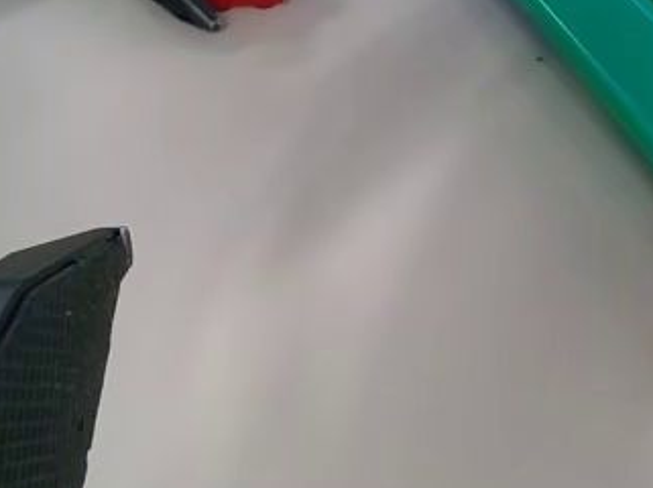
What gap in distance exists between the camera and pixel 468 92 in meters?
0.270

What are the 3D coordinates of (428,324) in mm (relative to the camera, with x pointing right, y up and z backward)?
(28, -21, -219)

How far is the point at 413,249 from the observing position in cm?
23.4

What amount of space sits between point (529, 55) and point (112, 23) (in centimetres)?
15.9

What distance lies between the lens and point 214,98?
0.922ft

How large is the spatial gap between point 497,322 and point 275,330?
0.060 meters

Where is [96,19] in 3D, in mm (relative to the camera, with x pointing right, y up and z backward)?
(-90, 88, -313)

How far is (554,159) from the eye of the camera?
247mm

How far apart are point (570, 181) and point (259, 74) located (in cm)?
11.6

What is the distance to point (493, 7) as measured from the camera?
297 millimetres

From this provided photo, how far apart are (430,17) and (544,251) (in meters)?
0.114

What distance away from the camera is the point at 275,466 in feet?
0.653

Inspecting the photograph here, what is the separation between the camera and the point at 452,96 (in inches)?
10.64

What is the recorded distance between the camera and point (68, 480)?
8.3 centimetres

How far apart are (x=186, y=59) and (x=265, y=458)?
0.156 metres

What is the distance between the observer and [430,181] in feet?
0.815

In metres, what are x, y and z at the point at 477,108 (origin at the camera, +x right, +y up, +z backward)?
(0.051, 0.046, -0.265)
